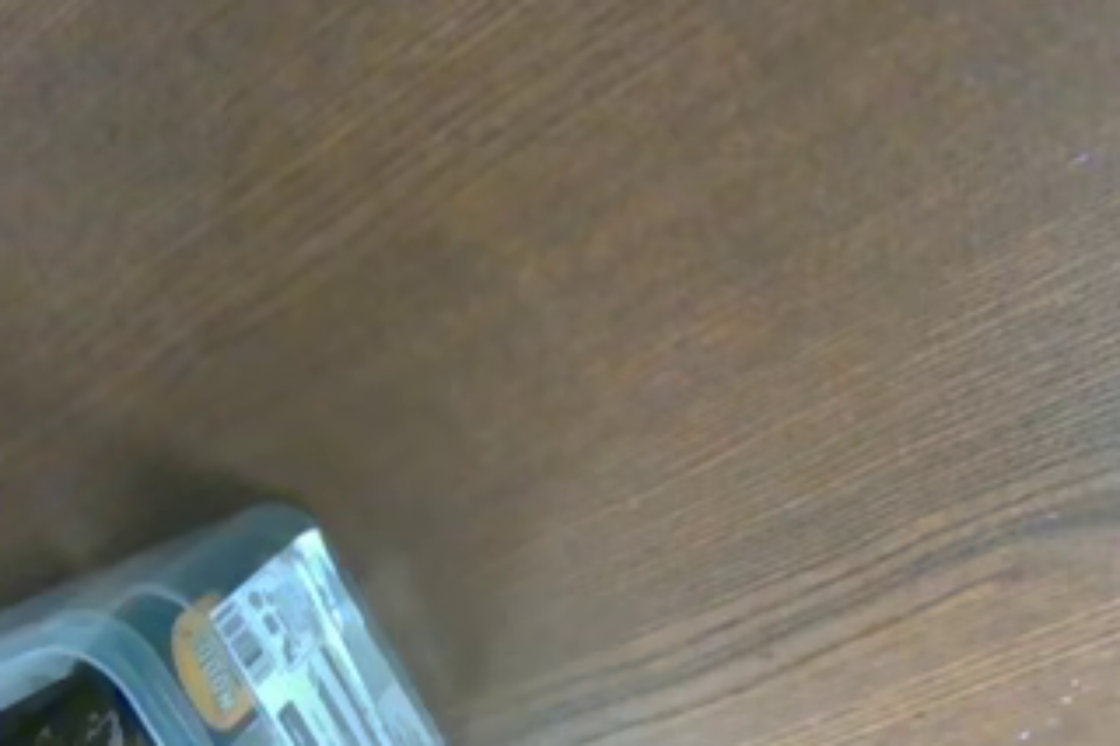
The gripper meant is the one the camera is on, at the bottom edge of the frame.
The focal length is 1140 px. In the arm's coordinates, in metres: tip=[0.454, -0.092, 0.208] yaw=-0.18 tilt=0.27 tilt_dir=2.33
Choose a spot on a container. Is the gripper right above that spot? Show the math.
Container: at (222, 625)
Going straight down, the gripper lands at: (853, 248)
Offset right in the picture ~ -0.151 m
Offset up in the picture ~ -0.093 m
Picture right, in the arm's axes = (cos(yaw), sin(yaw)) = (cos(-0.18), sin(-0.18)) = (0.984, -0.179)
Picture up, in the arm's axes = (-sin(yaw), cos(yaw)) = (0.179, 0.984)
Move = offset right * picture right + offset up * picture up = -0.151 * (0.984, -0.179) + (-0.093) * (0.179, 0.984) = (-0.165, -0.064) m
New position = tip + move = (0.454, -0.092) + (-0.165, -0.064) = (0.289, -0.156) m
Length of the move = sqrt((-0.165)**2 + (-0.064)**2) = 0.177 m
Lined up (within 0.02 m)? 0.177 >= 0.02, so no
